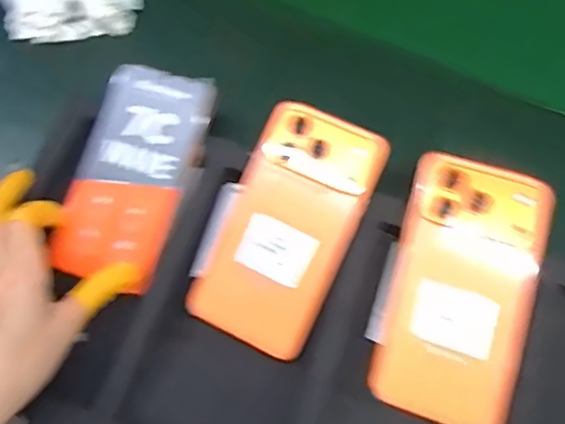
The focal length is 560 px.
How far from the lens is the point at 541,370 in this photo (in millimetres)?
377

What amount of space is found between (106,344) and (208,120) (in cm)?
16.9

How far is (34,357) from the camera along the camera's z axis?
31.9cm

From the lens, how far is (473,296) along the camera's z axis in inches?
15.04

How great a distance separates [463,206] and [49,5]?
381mm

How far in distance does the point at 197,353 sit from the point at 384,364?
11.9cm

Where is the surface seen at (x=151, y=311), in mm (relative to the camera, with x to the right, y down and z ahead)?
(-88, 66, 380)

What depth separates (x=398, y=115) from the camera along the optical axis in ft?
1.519

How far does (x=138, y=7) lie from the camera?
0.476 metres

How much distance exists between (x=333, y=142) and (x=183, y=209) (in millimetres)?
115

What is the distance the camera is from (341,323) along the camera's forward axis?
38.7cm

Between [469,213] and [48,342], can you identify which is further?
[469,213]

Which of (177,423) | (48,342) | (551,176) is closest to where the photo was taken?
(48,342)

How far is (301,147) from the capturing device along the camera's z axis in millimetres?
394

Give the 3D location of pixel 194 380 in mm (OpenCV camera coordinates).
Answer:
(-58, 106, 374)

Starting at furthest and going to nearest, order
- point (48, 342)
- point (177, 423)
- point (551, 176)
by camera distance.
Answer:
point (551, 176) → point (177, 423) → point (48, 342)

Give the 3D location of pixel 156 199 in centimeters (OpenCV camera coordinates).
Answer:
(-9.1, -1.0, 40.0)

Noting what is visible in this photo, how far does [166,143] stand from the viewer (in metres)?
0.400

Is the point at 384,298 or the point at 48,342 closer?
the point at 48,342

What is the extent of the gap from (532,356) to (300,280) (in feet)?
0.479

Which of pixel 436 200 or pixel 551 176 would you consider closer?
pixel 436 200

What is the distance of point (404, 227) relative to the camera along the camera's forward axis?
39.0 cm

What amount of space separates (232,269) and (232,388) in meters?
0.073
